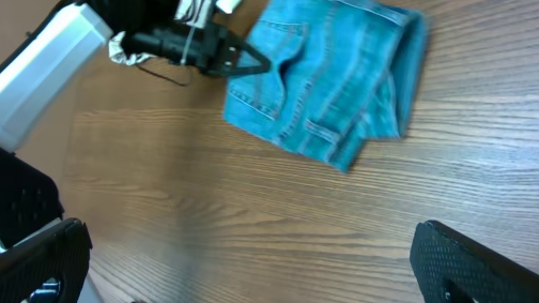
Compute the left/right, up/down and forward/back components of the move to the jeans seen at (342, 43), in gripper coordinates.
0.111m to the right, 0.031m down and 0.352m forward
